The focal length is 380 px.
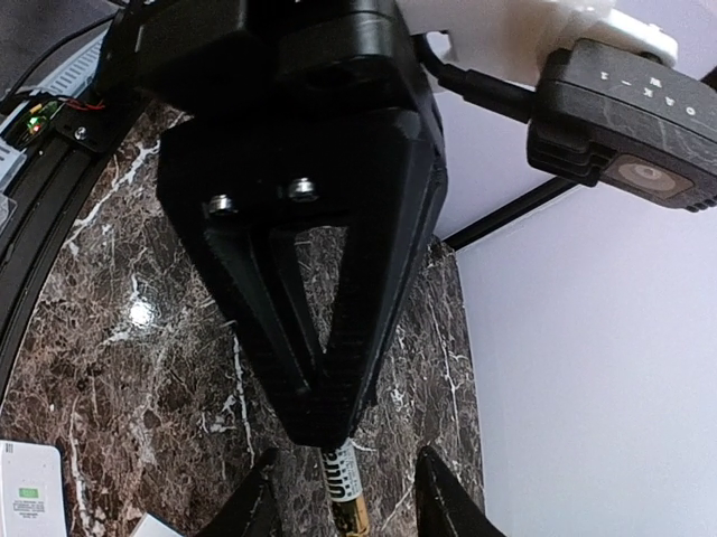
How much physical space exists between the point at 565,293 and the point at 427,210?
711mm

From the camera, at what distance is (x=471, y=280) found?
864mm

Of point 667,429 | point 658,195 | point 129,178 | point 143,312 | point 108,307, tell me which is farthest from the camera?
point 667,429

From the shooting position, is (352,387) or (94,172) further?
(94,172)

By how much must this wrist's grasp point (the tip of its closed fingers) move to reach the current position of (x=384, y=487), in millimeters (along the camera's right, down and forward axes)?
(47, 226, 341)

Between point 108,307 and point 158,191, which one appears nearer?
point 158,191

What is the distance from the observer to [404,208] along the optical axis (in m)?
0.07

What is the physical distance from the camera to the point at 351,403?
85mm

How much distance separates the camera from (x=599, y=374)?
55.6cm

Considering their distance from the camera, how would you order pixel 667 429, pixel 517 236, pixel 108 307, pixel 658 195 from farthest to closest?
1. pixel 517 236
2. pixel 667 429
3. pixel 108 307
4. pixel 658 195

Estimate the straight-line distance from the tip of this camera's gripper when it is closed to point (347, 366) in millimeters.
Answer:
32

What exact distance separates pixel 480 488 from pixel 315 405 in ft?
2.15

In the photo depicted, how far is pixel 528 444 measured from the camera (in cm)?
59.6

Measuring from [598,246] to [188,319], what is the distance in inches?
28.71

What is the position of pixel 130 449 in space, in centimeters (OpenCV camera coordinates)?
(-18.1, 14.9, 26.0)

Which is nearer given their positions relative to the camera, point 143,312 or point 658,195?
point 658,195

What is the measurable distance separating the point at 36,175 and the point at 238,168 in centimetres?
35.1

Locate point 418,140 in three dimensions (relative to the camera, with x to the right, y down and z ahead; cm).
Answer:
(1.3, -2.4, 6.7)

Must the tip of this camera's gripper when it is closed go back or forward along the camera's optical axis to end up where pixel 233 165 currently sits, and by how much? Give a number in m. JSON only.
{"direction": "back", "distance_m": 0.017}

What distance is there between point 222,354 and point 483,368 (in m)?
0.56

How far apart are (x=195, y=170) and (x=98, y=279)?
0.972 ft

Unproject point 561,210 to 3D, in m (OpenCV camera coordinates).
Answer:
(0.472, -0.129, 0.752)

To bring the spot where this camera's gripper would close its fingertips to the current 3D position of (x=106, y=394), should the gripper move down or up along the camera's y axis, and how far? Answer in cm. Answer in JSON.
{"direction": "down", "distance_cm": 5.3}

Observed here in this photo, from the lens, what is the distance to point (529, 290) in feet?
2.42

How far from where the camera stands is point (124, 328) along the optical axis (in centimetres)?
30.2

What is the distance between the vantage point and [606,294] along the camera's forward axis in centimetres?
60.5

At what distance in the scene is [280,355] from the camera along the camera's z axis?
9.0 centimetres
